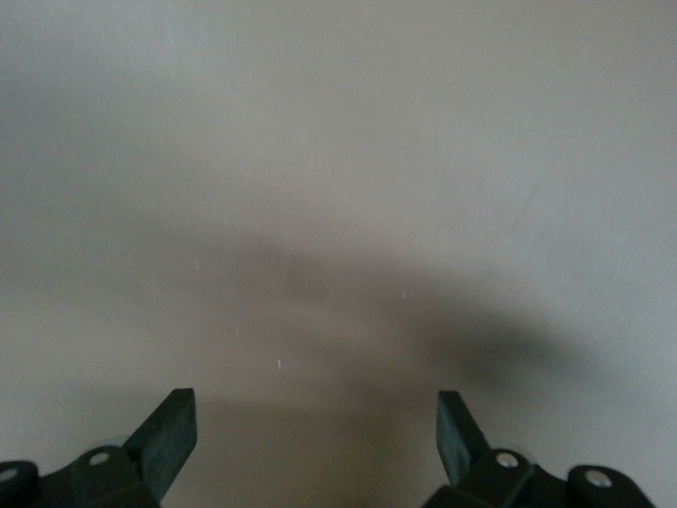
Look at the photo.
Distance (the point at (43, 232), the point at (434, 365)) (inches) = 10
closest between the point at (447, 470) and the point at (43, 232) = point at (447, 470)
est. distance the point at (108, 458) to the point at (146, 355) (inches) = 7
the point at (258, 303) ↔ the point at (447, 470) distance (inches) = 6
the point at (434, 365) camera range (inches) = 11
